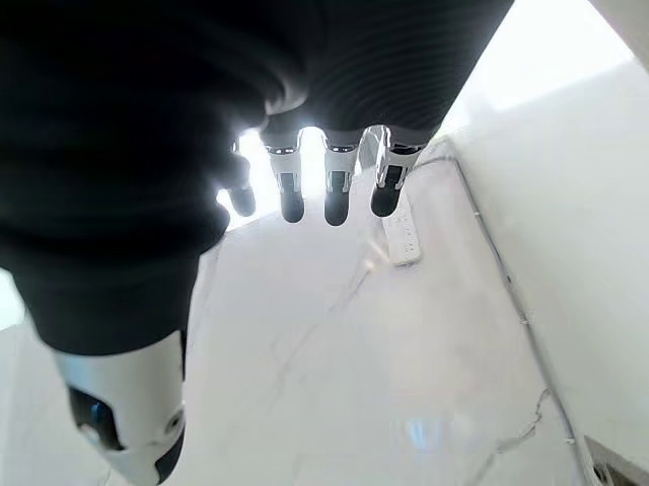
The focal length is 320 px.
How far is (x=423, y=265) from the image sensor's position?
2.431 ft

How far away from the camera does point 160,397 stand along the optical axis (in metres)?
0.071

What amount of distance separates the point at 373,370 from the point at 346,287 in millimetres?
205

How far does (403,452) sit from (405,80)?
773mm

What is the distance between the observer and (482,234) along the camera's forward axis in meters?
0.701

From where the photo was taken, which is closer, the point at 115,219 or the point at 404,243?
the point at 115,219

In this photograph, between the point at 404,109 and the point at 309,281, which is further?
the point at 309,281

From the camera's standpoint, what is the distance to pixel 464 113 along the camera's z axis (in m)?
0.719

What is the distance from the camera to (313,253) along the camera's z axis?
0.863 metres

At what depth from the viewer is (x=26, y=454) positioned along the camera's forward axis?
85.2cm

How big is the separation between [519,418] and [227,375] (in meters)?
0.693

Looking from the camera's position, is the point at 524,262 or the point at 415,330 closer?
the point at 524,262

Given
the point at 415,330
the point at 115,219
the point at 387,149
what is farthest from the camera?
the point at 415,330

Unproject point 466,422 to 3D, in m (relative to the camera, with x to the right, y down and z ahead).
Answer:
(0.316, 0.328, 0.641)

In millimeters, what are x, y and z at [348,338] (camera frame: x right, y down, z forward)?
(96, 195, 777)

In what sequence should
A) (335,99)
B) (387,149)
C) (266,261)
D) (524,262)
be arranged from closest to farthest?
(335,99) < (387,149) < (524,262) < (266,261)

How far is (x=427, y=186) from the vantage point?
775mm

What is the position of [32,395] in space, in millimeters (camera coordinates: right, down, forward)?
(-776, 384, 895)

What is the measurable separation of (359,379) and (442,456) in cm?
21.7

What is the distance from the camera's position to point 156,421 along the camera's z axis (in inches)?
2.86

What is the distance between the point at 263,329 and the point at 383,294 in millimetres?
346

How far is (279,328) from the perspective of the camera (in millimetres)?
859
